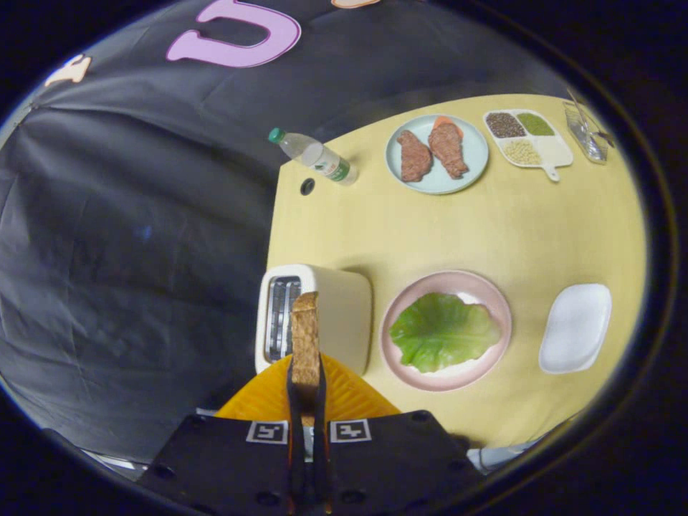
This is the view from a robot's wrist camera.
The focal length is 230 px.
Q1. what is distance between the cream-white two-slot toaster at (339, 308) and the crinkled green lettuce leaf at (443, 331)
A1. 161 millimetres.

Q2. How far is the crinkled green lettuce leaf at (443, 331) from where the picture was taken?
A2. 310 millimetres.

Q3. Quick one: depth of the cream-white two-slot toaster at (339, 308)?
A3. 325 millimetres.

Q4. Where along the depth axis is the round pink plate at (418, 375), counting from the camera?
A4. 316 millimetres.

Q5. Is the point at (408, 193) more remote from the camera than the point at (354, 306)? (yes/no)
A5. Yes.

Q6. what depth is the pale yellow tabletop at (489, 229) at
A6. 320 millimetres.

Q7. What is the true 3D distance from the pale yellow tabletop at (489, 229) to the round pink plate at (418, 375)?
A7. 283 millimetres.

